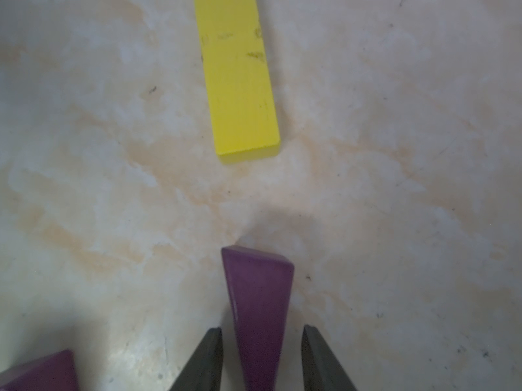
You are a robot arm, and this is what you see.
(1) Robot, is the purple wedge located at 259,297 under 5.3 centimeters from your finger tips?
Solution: yes
